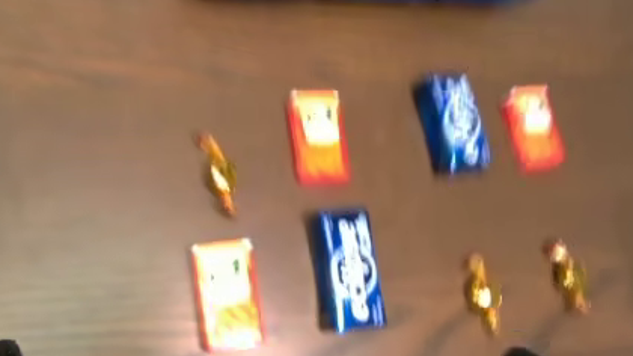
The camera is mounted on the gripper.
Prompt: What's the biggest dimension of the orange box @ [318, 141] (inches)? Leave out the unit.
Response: 2.8

